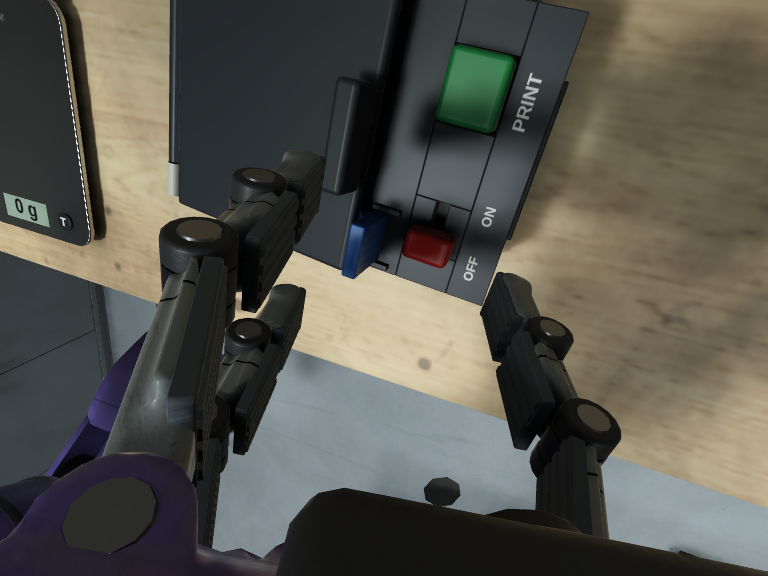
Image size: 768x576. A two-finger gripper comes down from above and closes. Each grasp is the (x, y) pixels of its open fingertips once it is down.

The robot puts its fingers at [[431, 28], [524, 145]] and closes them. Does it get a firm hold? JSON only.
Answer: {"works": true}

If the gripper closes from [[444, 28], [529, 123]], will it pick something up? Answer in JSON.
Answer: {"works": true}

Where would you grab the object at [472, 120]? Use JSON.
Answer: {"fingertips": [[424, 77], [530, 103]]}

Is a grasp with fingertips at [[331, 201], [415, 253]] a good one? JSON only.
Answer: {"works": false, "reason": "blocked"}

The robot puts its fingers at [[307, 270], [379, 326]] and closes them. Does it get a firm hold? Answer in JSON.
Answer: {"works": false, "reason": "misses"}

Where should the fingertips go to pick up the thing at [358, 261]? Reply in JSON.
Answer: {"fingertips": [[337, 236], [389, 256]]}

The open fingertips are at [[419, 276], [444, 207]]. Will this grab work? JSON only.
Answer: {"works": true}

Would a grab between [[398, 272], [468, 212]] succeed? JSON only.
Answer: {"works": false, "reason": "blocked"}

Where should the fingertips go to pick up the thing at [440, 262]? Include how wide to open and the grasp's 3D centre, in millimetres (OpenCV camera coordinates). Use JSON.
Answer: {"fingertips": [[422, 275], [442, 208]], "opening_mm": 39, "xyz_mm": [25, -24, 231]}

